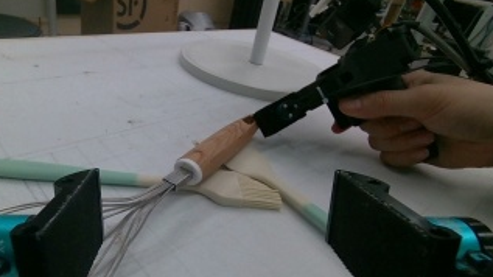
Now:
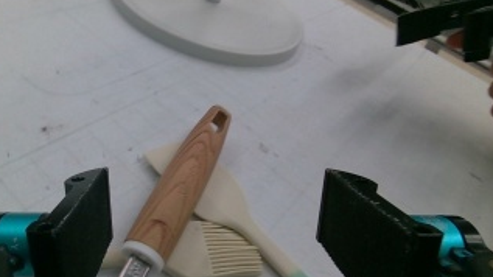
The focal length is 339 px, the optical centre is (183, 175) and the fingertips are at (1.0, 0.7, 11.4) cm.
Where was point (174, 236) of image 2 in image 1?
[209, 163]
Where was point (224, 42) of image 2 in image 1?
[262, 85]
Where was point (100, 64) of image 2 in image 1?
[170, 94]
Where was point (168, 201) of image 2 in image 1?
[206, 144]
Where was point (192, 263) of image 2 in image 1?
[225, 189]
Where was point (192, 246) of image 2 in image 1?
[226, 181]
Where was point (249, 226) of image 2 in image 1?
[272, 178]
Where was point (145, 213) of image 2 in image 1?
[191, 149]
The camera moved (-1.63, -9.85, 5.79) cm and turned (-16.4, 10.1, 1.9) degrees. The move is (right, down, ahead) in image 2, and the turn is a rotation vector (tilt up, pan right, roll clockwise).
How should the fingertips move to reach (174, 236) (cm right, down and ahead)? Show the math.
In image 1: (209, 163)
Lens distortion: small
Without the rotation = (209, 163) rotated by (16.4, -10.1, -1.9) degrees = (146, 62)
Shift in y = 62 - 236 = -174 px
Pixels from centre = 62 - 175 = -113 px
Depth = (focal length · move down - pixels from centre · move ahead) / shift = (339 · (-9.85) - (-113) · 5.79) / (-174) = (-3339.15 - (-654.27)) / (-174) = -2684.88 / (-174) = 15.4 cm
Right of the camera = (x - centre x) · depth / focal length = (174 - 183) · 15.4 / 339 = -0.4 cm
Down from the camera = (y - centre y) · depth / focal length = (236 - 175) · 15.4 / 339 = 2.8 cm
Offset = (right, down, depth) - fingertips = (-0.4, 2.8, 15.4) - (1.0, 0.7, 11.4) = (-1.4, 2.1, 4.0) cm
Would closing now pinch that exact spot? no
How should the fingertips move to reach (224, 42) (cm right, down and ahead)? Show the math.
In image 1: (262, 85)
Lens distortion: small
Without the rotation = (262, 85) rotated by (16.4, -10.1, -1.9) degrees = (202, -29)
Shift in y = -29 - 42 = -71 px
Pixels from centre = -29 - 175 = -204 px
Depth = (focal length · move down - pixels from centre · move ahead) / shift = (339 · (-9.85) - (-204) · 5.79) / (-71) = (-3339.15 - (-1181.16)) / (-71) = -2157.99 / (-71) = 30.4 cm
Right of the camera = (x - centre x) · depth / focal length = (224 - 183) · 30.4 / 339 = 3.7 cm
Down from the camera = (y - centre y) · depth / focal length = (42 - 175) · 30.4 / 339 = -11.9 cm
Offset = (right, down, depth) - fingertips = (3.7, -11.9, 30.4) - (1.0, 0.7, 11.4) = (2.7, -12.6, 19.0) cm
Would closing now pinch that exact spot? no
